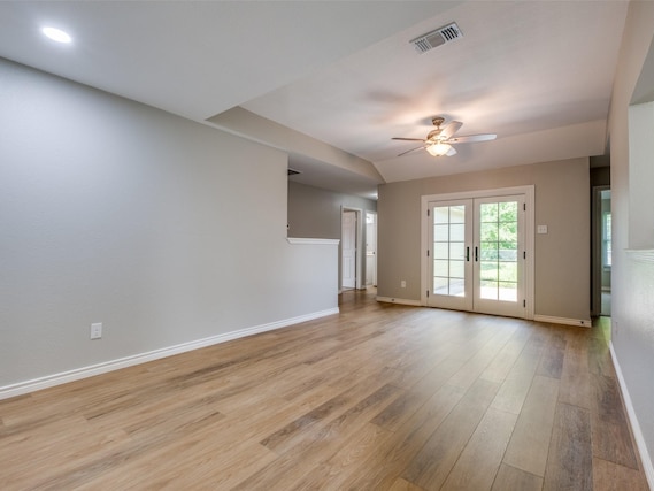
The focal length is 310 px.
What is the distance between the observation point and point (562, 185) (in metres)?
4.71

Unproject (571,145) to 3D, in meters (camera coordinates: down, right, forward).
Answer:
(-1.35, 3.29, 4.38)

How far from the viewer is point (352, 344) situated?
347cm

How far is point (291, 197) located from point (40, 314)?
4549mm

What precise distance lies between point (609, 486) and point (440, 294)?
169 inches

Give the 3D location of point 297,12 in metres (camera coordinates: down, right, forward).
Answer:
(-1.33, -0.17, 1.77)

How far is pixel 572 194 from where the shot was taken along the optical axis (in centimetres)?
463

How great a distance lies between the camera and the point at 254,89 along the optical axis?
2577 mm

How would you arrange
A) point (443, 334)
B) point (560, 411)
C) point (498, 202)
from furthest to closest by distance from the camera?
1. point (498, 202)
2. point (443, 334)
3. point (560, 411)

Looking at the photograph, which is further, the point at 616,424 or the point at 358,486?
the point at 616,424

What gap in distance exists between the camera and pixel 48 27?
1826mm

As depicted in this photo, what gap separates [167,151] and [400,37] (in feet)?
7.60

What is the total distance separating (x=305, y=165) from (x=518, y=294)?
3.87 m

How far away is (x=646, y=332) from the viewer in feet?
5.49

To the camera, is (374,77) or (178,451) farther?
(374,77)

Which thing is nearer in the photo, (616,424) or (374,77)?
(616,424)

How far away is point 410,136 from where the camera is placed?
4.38 metres

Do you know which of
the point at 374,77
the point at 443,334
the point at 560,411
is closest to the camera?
the point at 560,411

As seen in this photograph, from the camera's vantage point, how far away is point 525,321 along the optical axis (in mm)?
4757

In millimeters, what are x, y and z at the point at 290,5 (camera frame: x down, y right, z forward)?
(-1327, -207, 1715)

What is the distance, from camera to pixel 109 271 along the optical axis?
263cm

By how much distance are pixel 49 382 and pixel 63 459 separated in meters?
1.11

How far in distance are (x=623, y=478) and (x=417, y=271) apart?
4445 mm
